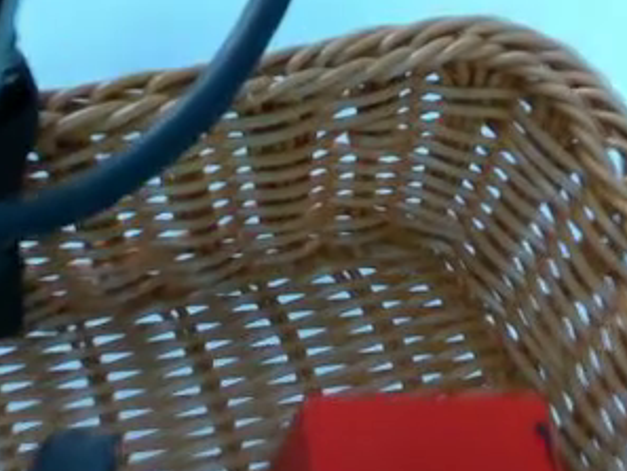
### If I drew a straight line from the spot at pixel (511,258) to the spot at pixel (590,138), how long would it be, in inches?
Approx. 2.3 in

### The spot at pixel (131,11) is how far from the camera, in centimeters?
Approx. 52.0 cm

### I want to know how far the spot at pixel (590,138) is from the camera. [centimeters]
Approx. 34.6 cm

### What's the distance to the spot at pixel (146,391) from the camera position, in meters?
Approx. 0.389 m

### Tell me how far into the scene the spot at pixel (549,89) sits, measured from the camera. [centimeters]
Approx. 35.1 cm

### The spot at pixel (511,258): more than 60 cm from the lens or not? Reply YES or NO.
NO

